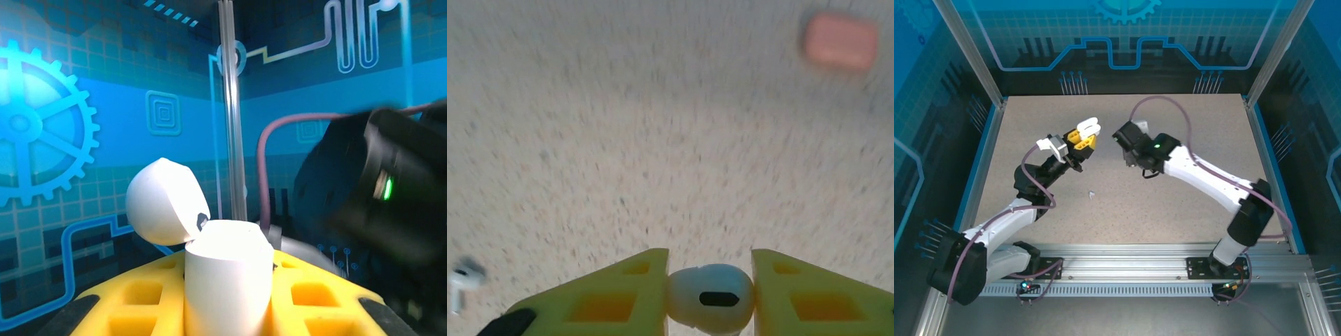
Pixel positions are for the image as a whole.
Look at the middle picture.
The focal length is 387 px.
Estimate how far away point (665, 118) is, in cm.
31.3
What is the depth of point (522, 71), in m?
0.320
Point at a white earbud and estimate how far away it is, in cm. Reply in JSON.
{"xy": [709, 299], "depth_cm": 8.3}
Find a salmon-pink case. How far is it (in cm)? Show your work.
Location: (840, 42)
Edge pixels: (800, 34), (877, 49)
Apparent size = sqrt((877 - 800)**2 + (49 - 34)**2) = 78 px
Physical size ~ 6.3 cm
Depth = focal length * physical size / apparent size = 387 * 6.3 / 78 = 31.3 cm
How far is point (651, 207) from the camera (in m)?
0.296
